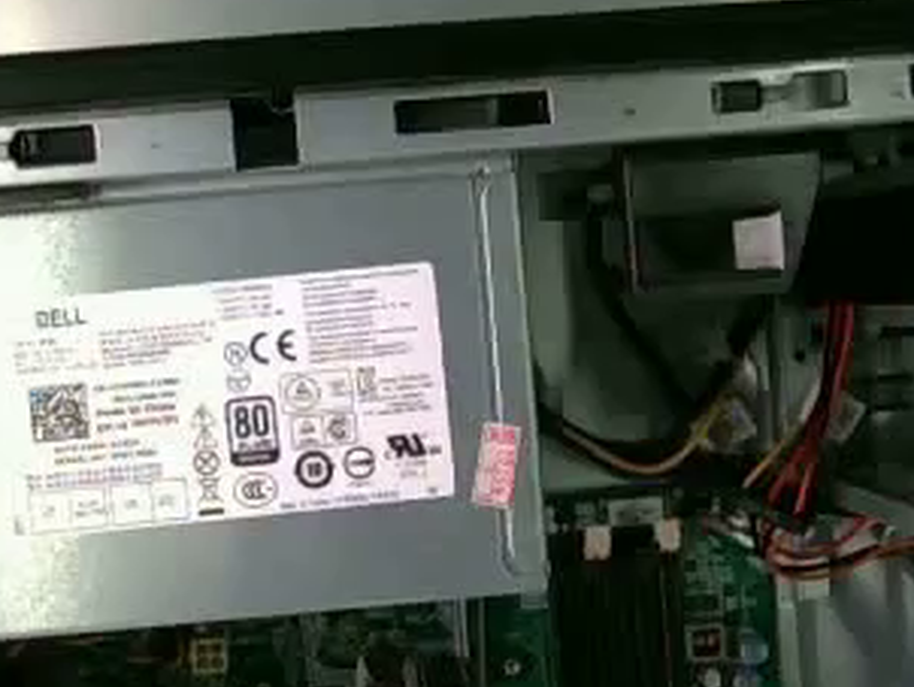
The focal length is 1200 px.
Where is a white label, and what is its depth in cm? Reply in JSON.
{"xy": [243, 397], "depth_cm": 21.6}
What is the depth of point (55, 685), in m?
0.356
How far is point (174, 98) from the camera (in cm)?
20.5
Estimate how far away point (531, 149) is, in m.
0.211
